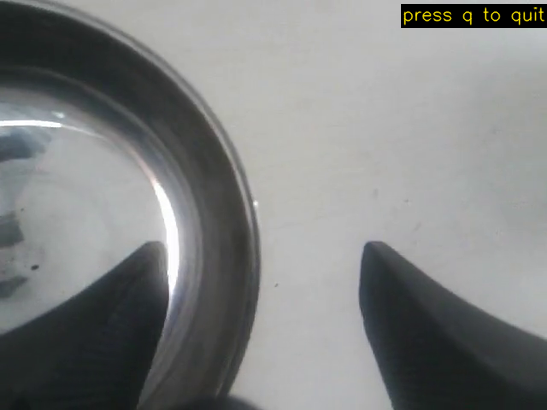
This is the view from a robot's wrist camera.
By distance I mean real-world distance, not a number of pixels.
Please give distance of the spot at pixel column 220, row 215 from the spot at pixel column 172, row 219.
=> 4.8 centimeters.
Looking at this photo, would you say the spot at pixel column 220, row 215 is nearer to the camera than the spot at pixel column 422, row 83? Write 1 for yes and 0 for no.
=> 1
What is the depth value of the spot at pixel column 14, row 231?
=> 16.6 centimeters.
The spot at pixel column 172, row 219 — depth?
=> 18.4 centimeters.
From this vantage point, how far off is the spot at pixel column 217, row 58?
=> 20.0 centimeters.
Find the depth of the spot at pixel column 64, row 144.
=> 17.5 centimeters.
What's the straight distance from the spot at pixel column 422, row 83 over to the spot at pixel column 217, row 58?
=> 11.0 centimeters.
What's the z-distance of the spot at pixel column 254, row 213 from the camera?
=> 19.3 centimeters.
